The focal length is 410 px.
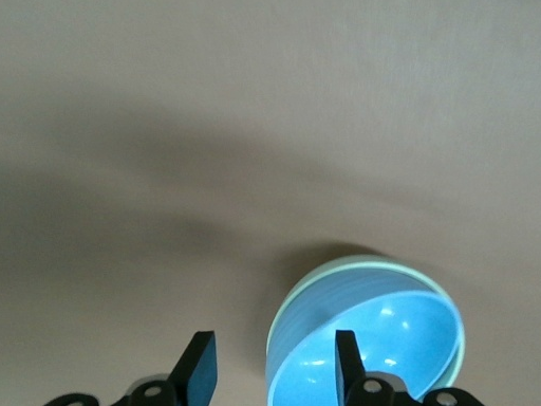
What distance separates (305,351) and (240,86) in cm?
18.3

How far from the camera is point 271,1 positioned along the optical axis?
26.6 cm

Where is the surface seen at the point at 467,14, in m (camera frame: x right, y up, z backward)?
(0.132, 0.126, -0.261)

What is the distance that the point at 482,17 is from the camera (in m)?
0.261

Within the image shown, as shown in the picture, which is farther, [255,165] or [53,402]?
[255,165]

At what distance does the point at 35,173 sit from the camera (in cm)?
30.6

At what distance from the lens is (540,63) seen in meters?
0.267

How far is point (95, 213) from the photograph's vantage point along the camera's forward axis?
0.312m

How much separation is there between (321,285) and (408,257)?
96 mm

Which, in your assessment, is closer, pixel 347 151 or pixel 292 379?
pixel 292 379

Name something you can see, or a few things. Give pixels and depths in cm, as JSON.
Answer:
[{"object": "green bowl", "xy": [359, 265], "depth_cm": 25.9}, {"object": "blue bowl", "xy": [393, 345], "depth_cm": 29.0}]

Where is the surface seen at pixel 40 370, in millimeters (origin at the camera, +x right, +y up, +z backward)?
(-190, -139, -354)

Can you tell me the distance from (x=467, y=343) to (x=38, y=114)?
0.372 metres

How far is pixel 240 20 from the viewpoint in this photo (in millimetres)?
270

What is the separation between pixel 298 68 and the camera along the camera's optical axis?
0.277 metres

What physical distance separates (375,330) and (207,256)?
13.7 centimetres

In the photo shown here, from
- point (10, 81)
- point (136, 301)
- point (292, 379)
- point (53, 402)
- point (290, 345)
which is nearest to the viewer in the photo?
point (53, 402)

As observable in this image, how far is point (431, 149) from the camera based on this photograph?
287 millimetres
